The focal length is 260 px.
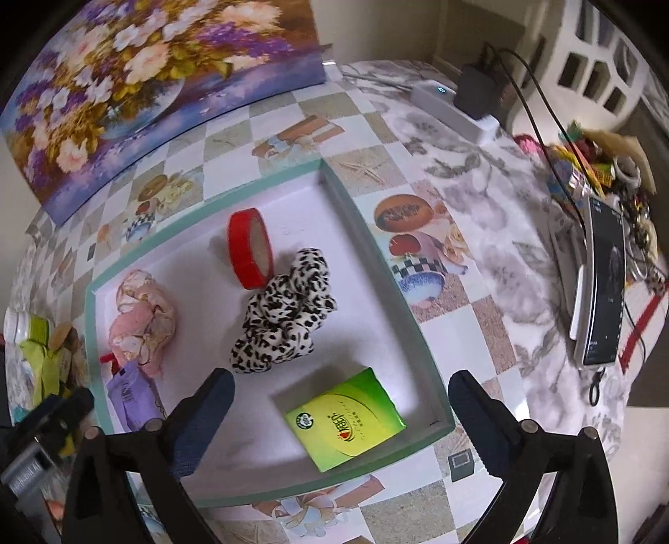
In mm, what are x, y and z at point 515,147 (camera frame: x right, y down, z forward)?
(229, -190, 234)

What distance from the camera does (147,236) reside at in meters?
0.23

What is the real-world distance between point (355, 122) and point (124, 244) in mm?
311

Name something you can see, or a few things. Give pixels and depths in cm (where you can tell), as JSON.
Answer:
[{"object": "phone", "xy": [606, 285]}, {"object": "flower painting", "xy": [146, 84]}, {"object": "purple tissue pack", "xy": [130, 398], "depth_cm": 14.1}, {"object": "power strip", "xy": [452, 109], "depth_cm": 22.2}, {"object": "leopard scrunchie", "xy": [284, 310], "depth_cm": 15.9}, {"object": "green tissue pack", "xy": [345, 421], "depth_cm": 14.1}]

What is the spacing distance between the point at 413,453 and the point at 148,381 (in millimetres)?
208

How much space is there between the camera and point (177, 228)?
195 millimetres

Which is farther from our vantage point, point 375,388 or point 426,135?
point 426,135

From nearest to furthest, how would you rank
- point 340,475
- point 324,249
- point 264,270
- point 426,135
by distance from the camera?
point 340,475 → point 264,270 → point 324,249 → point 426,135

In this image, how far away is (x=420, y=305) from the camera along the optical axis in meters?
0.18

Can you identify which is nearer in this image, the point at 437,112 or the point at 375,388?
the point at 375,388

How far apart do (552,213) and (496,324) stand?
165 mm

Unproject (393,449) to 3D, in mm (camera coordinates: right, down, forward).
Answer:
(37, 103, 146)

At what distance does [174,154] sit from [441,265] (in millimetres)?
359

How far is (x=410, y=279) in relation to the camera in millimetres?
192

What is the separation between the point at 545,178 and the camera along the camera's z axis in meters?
0.22

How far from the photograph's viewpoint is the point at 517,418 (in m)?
0.15

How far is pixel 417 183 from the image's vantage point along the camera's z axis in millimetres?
218

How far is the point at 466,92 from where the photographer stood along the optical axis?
19.1 cm
